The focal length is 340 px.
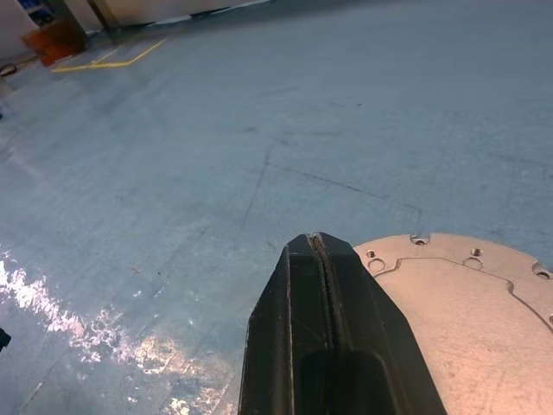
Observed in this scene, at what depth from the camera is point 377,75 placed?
28.5cm

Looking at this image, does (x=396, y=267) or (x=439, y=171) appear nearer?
(x=396, y=267)

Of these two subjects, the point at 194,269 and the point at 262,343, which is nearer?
the point at 262,343

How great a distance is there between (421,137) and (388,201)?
58 millimetres

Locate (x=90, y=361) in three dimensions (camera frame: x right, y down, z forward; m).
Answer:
(-0.092, 0.076, 0.169)

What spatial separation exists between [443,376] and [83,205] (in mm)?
285

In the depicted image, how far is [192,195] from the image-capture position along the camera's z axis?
24.4 centimetres

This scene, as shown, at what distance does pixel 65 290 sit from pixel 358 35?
0.35 meters

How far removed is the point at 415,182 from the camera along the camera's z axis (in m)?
0.19

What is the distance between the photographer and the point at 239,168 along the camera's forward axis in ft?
0.82

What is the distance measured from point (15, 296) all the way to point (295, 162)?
0.680 ft

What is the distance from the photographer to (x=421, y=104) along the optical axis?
0.24 m

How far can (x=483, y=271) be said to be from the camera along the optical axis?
10.2 cm

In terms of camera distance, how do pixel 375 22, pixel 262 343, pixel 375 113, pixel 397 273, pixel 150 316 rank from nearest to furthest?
pixel 262 343
pixel 397 273
pixel 150 316
pixel 375 113
pixel 375 22

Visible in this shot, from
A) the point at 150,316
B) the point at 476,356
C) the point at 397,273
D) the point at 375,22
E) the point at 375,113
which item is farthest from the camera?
the point at 375,22

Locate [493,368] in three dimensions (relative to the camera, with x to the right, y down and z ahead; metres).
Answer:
(0.054, 0.039, 0.084)

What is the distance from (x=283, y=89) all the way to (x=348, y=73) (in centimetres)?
6.0

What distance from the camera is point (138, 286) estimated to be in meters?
0.20

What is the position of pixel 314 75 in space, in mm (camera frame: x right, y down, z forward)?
(38, -126, 322)

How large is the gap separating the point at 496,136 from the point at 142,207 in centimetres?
23.7

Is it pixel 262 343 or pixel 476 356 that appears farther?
pixel 476 356

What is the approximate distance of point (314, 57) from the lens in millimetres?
352

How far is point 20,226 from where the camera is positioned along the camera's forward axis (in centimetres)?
28.8
